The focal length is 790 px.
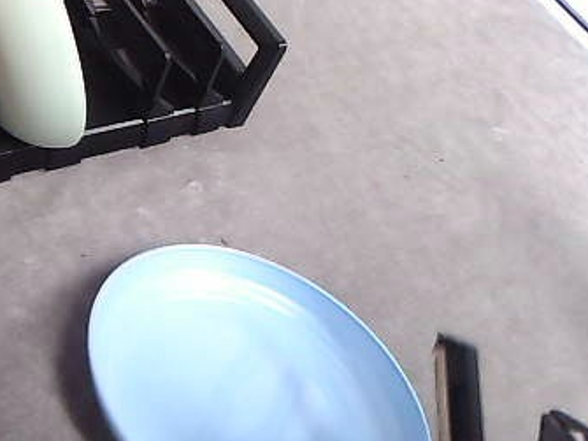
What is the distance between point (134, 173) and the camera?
518 mm

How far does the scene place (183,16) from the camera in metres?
0.544

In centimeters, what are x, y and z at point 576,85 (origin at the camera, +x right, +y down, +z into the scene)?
(30.8, -14.7, 89.2)

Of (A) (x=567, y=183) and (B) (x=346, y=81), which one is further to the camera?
(A) (x=567, y=183)

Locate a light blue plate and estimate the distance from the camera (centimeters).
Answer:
(230, 389), 44.1 centimeters

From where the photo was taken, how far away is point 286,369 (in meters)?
0.466

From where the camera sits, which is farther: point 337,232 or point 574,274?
point 574,274

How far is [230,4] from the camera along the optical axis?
1.842 feet

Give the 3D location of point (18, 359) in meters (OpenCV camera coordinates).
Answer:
(-0.140, 0.071, 0.399)

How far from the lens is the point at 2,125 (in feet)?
1.415

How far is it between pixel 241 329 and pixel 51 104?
0.171 m

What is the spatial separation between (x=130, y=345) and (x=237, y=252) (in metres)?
0.093

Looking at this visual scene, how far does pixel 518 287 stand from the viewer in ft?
2.061

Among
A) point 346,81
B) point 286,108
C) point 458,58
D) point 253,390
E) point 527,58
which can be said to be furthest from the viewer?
point 527,58

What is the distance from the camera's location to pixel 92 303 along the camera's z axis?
1.447 ft

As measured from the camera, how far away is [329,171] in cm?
60.9

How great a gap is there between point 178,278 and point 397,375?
0.467 ft

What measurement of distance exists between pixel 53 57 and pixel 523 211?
45.9 centimetres
